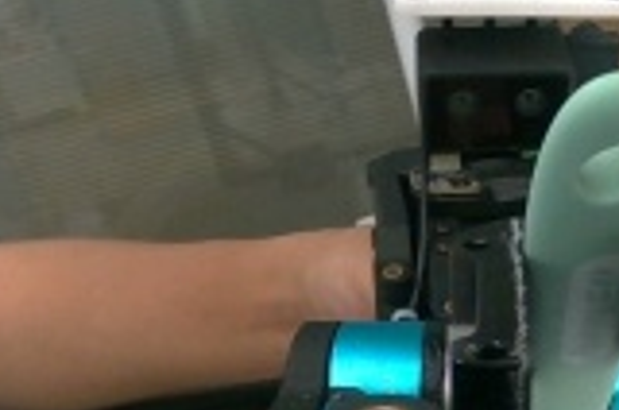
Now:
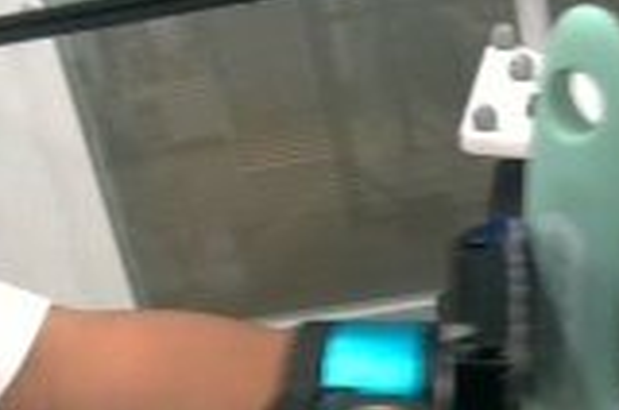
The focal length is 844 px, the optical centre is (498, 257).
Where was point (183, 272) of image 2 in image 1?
hidden
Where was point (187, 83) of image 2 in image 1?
[25, 51]
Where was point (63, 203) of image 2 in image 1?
out of view
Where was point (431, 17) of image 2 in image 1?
out of view
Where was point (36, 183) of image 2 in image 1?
out of view
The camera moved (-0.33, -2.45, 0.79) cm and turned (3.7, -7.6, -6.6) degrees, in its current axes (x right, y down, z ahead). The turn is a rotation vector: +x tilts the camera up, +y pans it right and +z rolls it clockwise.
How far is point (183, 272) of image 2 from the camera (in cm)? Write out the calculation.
Same point in image 1: hidden, so can't triangulate
Depth ≈ 252.7 cm
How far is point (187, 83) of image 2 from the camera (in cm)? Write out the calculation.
Same point in image 1: (25, 51)
Lens distortion: small
Without the rotation = (25, 51) rotated by (-3.7, 7.6, 6.6) degrees = (189, 76)
Parallax in y = 76 − 83 = -7 px, too small to triangulate
Depth ≈ 239.7 cm
